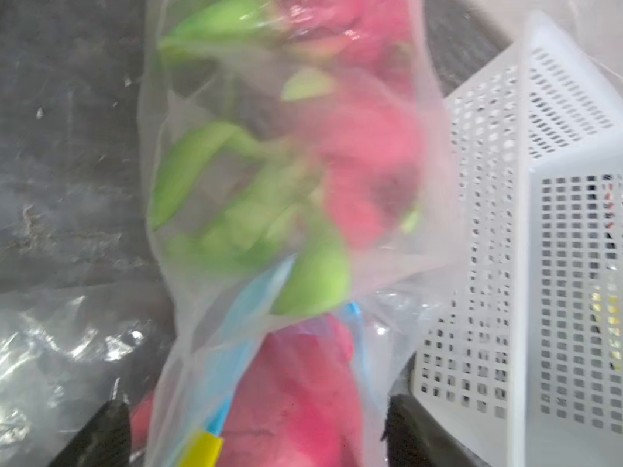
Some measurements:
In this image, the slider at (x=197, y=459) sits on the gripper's left.
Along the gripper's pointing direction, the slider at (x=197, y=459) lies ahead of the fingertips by 0.005 meters.
